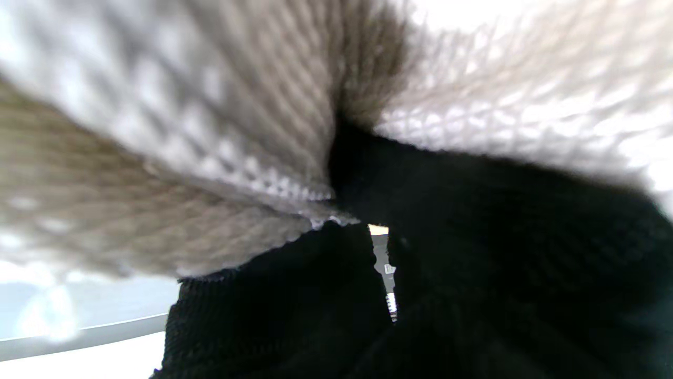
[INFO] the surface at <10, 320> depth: 39 cm
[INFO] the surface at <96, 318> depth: 43 cm
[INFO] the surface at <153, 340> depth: 45 cm
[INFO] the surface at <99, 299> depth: 43 cm
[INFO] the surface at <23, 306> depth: 40 cm
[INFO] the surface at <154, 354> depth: 43 cm
